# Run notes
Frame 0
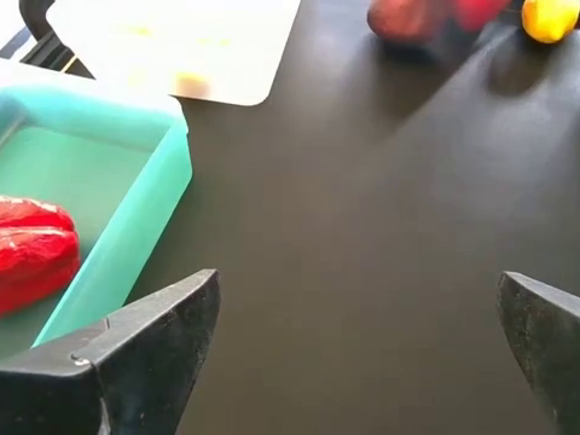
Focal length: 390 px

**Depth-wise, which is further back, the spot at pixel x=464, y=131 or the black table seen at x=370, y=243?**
the spot at pixel x=464, y=131

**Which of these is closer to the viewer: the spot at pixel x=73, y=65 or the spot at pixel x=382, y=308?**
the spot at pixel x=382, y=308

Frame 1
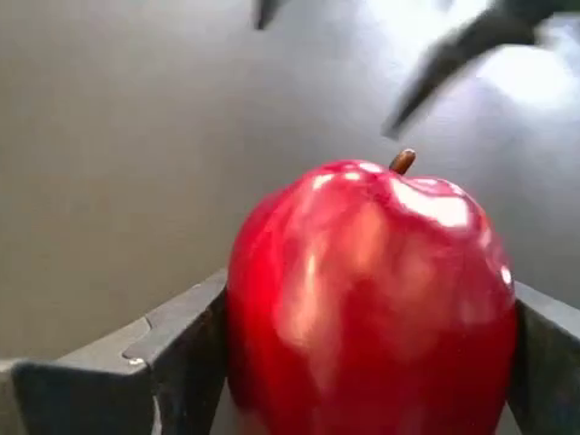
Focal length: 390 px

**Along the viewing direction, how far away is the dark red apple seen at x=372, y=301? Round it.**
3 inches

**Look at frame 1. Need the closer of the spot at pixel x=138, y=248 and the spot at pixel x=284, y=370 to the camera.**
the spot at pixel x=284, y=370

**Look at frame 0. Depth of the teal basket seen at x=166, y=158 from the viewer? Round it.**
11 inches

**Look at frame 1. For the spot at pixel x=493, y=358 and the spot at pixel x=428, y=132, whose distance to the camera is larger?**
the spot at pixel x=428, y=132

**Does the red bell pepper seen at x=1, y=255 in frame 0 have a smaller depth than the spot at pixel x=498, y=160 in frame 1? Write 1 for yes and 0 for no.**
0

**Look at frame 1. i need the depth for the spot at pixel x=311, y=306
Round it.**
3 inches

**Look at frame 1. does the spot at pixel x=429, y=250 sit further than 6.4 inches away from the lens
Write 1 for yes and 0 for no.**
0

